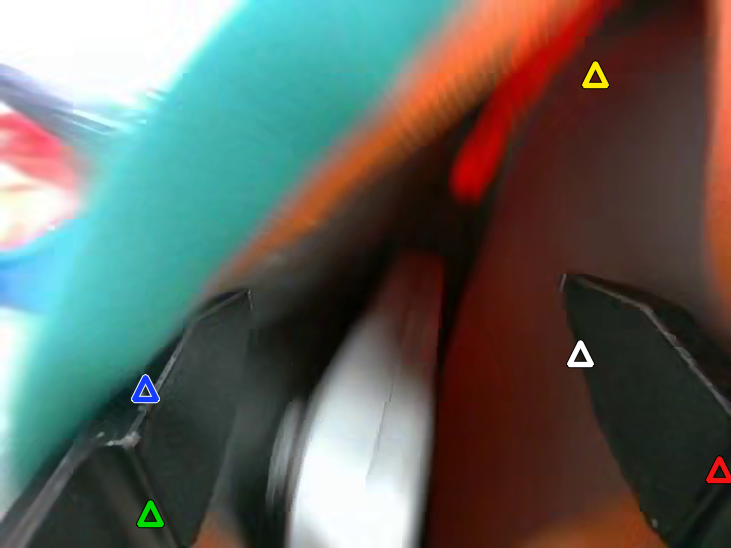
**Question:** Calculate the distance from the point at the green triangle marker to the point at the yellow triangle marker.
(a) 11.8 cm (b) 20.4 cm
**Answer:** (a)

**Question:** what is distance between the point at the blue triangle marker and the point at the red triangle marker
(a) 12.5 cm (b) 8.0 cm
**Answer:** (b)

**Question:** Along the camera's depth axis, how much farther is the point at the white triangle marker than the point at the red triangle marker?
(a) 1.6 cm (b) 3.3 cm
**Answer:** (b)

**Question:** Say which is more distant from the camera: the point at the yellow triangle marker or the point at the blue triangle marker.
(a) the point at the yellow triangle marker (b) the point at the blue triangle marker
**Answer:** (a)

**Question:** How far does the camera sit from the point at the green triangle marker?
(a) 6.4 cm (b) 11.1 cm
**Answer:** (a)

